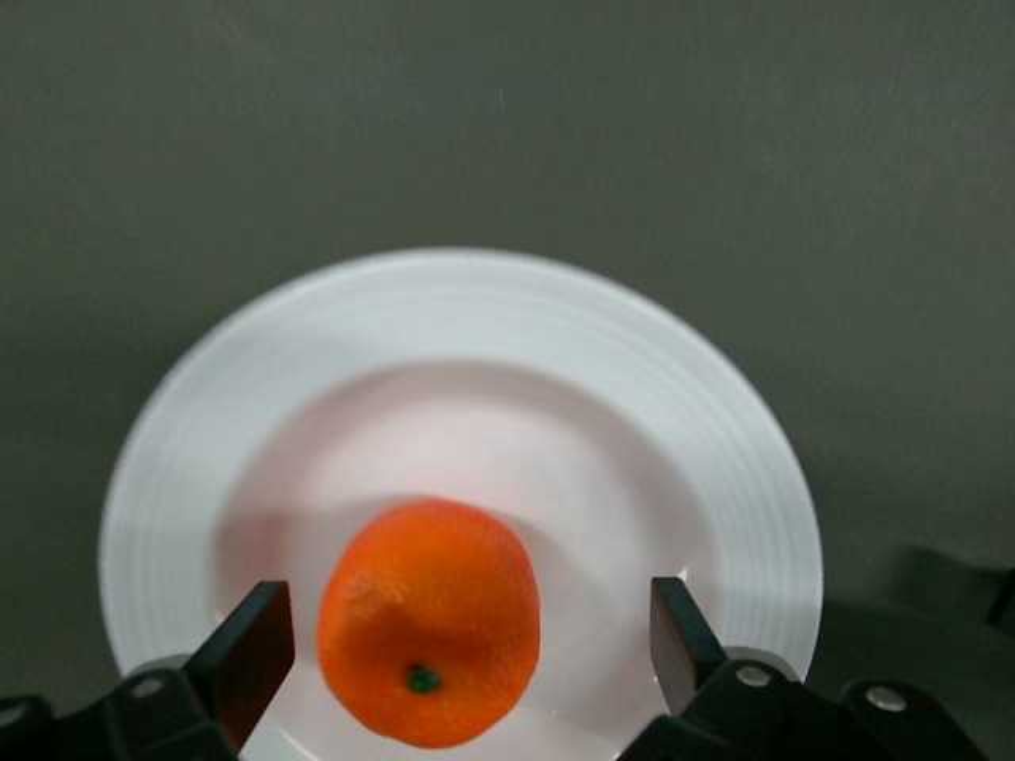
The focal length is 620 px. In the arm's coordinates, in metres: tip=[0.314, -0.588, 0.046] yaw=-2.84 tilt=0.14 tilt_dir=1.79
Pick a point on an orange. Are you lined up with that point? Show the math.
Orange: at (428, 625)
Where the gripper would land: (473, 619)
Offset right in the image: about -0.010 m
Offset up in the image: about 0.004 m
Image right, in the arm's axes = (cos(yaw), sin(yaw)) = (cos(-2.84), sin(-2.84)) = (-0.955, -0.297)
Image up, in the arm's axes = (-sin(yaw), cos(yaw)) = (0.297, -0.955)
Move = offset right * image right + offset up * image up = -0.010 * (-0.955, -0.297) + 0.004 * (0.297, -0.955) = (0.011, -0.001) m
New position = tip + move = (0.314, -0.588) + (0.011, -0.001) = (0.325, -0.589) m
Length of the move = sqrt(0.011^2 + (-0.001)^2) = 0.011 m
Lined up (within 0.02 m)? 0.011 < 0.02, so yes
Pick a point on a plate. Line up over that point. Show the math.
Plate: at (509, 384)
Where the gripper would land: (473, 619)
Offset right in the image: about 0.011 m
Offset up in the image: about 0.055 m
Image right, in the arm's axes = (cos(yaw), sin(yaw)) = (cos(-2.84), sin(-2.84)) = (-0.955, -0.297)
Image up, in the arm's axes = (-sin(yaw), cos(yaw)) = (0.297, -0.955)
Move = offset right * image right + offset up * image up = 0.011 * (-0.955, -0.297) + 0.055 * (0.297, -0.955) = (0.006, -0.056) m
New position = tip + move = (0.314, -0.588) + (0.006, -0.056) = (0.320, -0.644) m
Length of the move = sqrt(0.006^2 + (-0.056)^2) = 0.056 m
Already lined up (within 0.02 m)? 0.056 >= 0.02, so no
